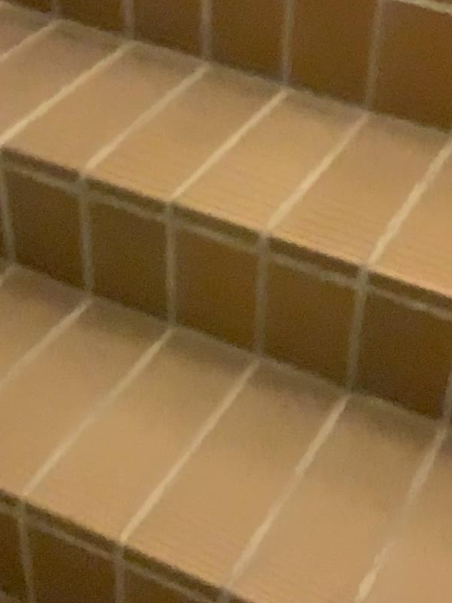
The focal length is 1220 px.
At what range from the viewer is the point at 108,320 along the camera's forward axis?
53.7 inches

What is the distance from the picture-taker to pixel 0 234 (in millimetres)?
1409

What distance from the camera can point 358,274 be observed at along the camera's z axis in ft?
3.91

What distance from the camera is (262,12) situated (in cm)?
140

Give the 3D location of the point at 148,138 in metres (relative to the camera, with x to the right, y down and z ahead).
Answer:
(-0.09, -0.18, 1.34)

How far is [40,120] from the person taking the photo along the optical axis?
1.34 m

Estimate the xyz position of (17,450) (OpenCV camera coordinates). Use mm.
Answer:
(-202, 144, 1187)

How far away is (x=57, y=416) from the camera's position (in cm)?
123

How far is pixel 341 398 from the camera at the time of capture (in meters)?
1.29

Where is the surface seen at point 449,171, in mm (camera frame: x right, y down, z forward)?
(242, -141, 1326)

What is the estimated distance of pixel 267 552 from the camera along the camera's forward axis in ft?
3.66

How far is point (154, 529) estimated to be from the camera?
1.13 meters
